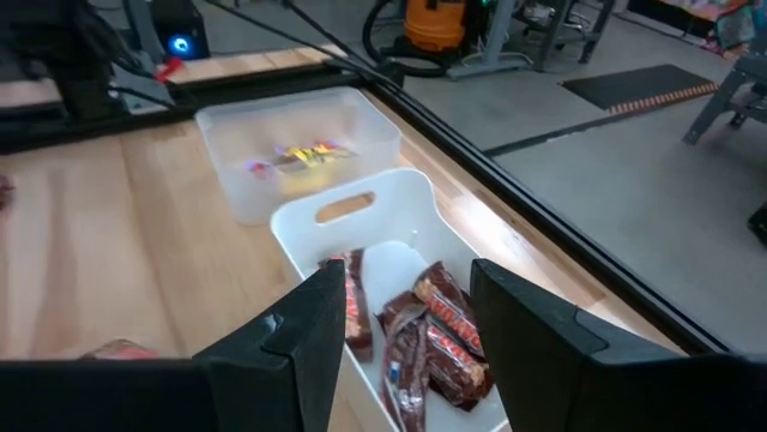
depth at the white bin at pixel 396,216 = 14.1 inches
